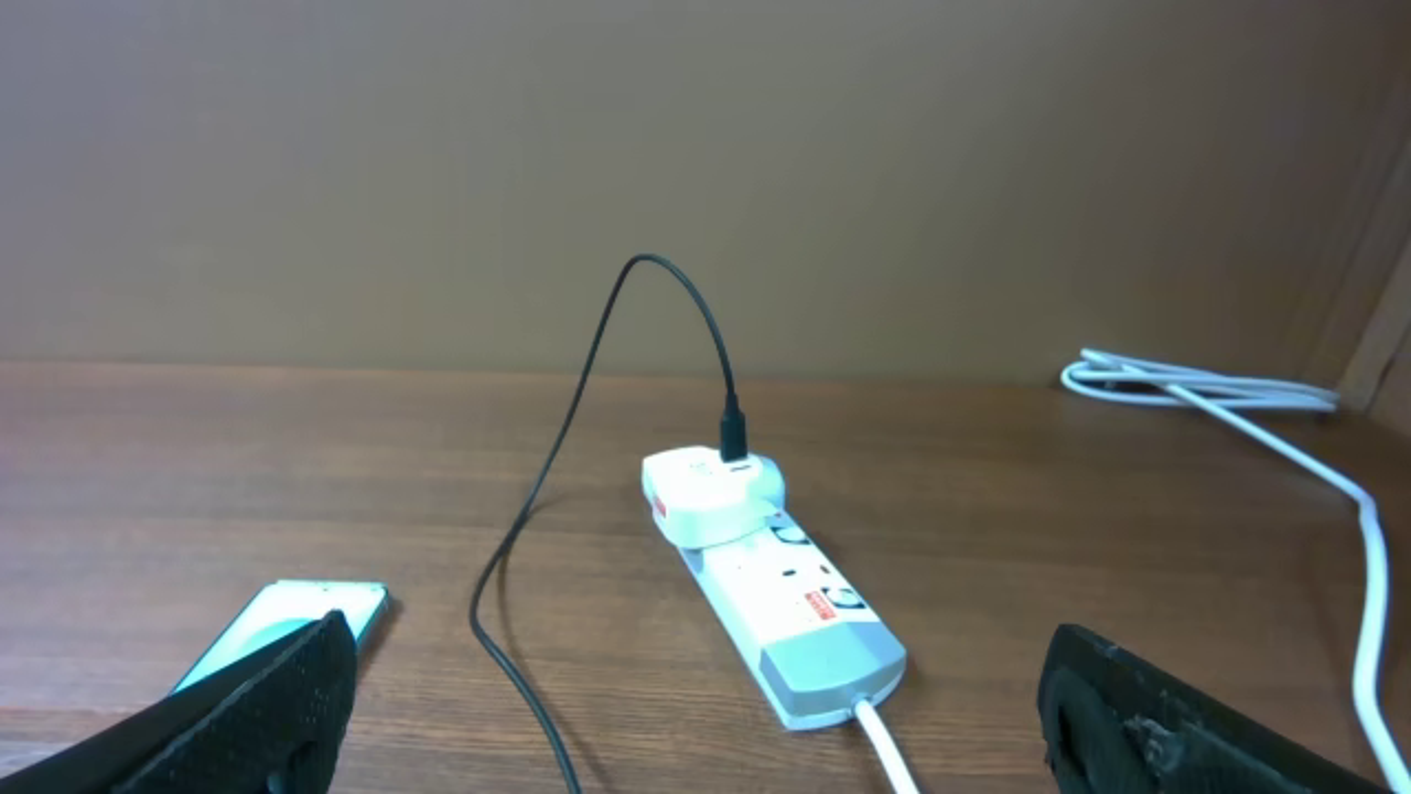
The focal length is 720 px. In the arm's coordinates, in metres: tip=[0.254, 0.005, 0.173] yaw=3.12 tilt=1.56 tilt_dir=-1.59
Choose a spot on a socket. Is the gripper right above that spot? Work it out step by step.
Socket: pixel (772, 578)
Going straight down, the gripper lands: below the image
Error right in the image ~ 0.038 m
Error up in the image ~ 0.215 m
Image right, in the arm's axes = (cos(yaw), sin(yaw)) = (cos(3.12), sin(3.12)) = (-1.000, 0.022)
Image up, in the arm's axes = (-sin(yaw), cos(yaw)) = (-0.022, -1.000)
Move = error right * image right + error up * image up = 0.038 * (-1.000, 0.022) + 0.215 * (-0.022, -1.000) = (-0.043, -0.214) m
New position = tip + move = (0.254, 0.005) + (-0.043, -0.214) = (0.211, -0.209) m
Distance to move = sqrt((-0.043)**2 + (-0.214)**2) = 0.218 m
Lined up (within 0.02 m)? 0.218 >= 0.02, so no
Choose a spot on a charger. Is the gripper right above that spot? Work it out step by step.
Charger: pixel (711, 501)
Going straight down, the gripper lands: below the image
Error right in the image ~ 0.007 m
Error up in the image ~ 0.243 m
Image right, in the arm's axes = (cos(yaw), sin(yaw)) = (cos(3.12), sin(3.12)) = (-1.000, 0.022)
Image up, in the arm's axes = (-sin(yaw), cos(yaw)) = (-0.022, -1.000)
Move = error right * image right + error up * image up = 0.007 * (-1.000, 0.022) + 0.243 * (-0.022, -1.000) = (-0.012, -0.243) m
New position = tip + move = (0.254, 0.005) + (-0.012, -0.243) = (0.242, -0.238) m
Distance to move = sqrt((-0.012)**2 + (-0.243)**2) = 0.243 m
Lined up (within 0.02 m)? 0.243 >= 0.02, so no
